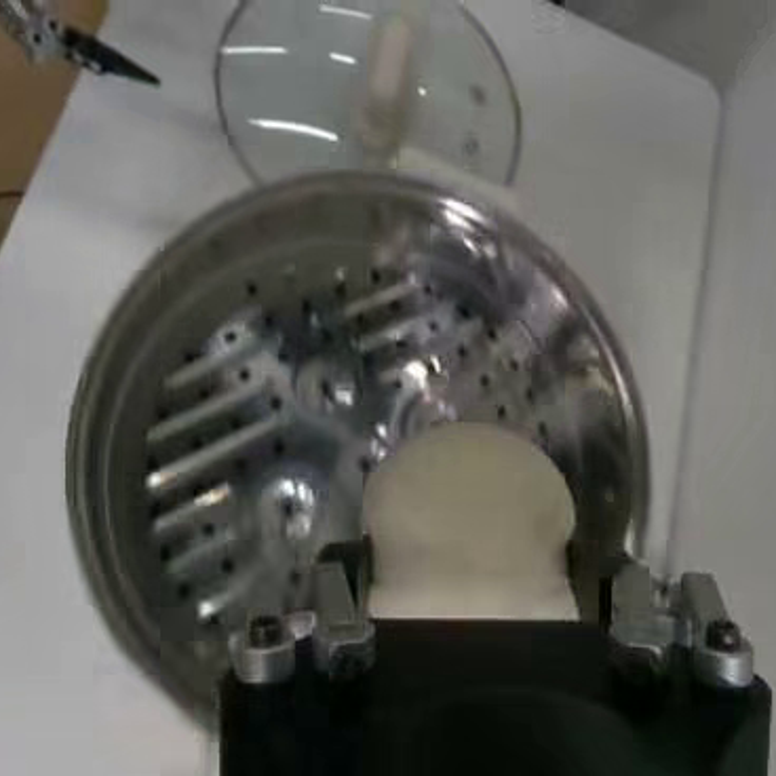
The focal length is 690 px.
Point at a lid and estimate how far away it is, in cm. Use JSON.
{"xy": [367, 85], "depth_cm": 56.3}
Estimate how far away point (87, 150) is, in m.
0.546
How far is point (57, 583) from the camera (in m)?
0.474
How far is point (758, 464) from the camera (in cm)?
55.4
